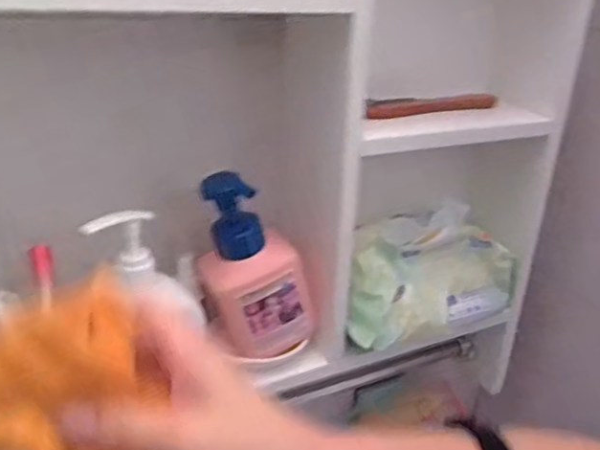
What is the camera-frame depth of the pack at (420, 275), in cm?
67.3
